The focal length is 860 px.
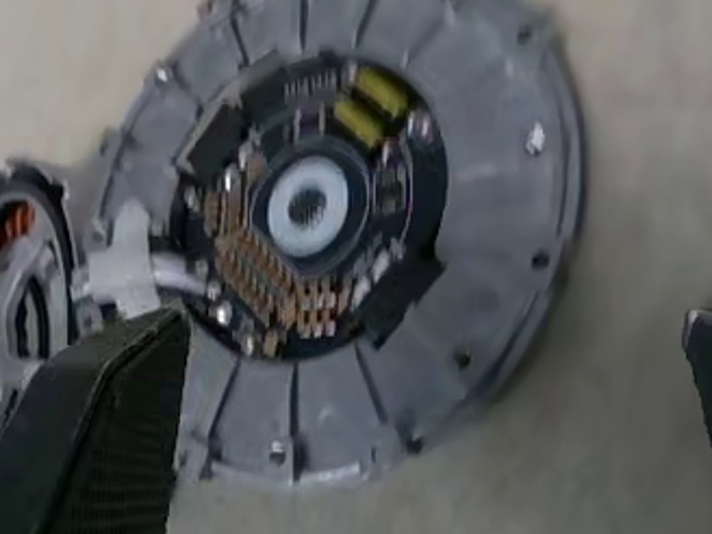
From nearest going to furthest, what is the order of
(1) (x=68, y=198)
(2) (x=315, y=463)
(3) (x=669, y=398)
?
(3) (x=669, y=398) → (2) (x=315, y=463) → (1) (x=68, y=198)

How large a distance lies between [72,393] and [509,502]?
0.067m

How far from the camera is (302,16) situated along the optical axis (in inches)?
6.08

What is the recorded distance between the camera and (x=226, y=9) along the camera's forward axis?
6.70 inches

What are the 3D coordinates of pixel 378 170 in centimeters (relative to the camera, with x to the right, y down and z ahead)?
(0.4, -1.6, 13.7)

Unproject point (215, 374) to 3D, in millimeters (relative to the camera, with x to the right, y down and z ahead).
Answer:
(-25, 19, 151)

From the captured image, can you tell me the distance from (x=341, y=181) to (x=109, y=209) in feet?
0.196

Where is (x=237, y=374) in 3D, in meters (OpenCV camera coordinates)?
(-0.020, 0.018, 0.148)

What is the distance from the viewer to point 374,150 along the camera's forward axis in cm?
13.8

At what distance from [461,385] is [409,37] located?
0.056 metres

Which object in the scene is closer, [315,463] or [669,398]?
[669,398]

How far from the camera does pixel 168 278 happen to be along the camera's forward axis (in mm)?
160

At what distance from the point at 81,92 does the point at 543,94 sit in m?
0.132

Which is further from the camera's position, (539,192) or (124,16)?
(124,16)

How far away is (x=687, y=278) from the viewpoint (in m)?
0.106

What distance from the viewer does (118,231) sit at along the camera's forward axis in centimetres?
17.0

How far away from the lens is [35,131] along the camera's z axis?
224 millimetres

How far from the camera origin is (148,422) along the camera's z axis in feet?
0.278

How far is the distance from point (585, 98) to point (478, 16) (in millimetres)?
22

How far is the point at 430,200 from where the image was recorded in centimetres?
13.0

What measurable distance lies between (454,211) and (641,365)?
35 mm

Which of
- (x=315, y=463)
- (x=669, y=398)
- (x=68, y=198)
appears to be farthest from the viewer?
(x=68, y=198)

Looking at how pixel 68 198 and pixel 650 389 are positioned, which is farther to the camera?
pixel 68 198
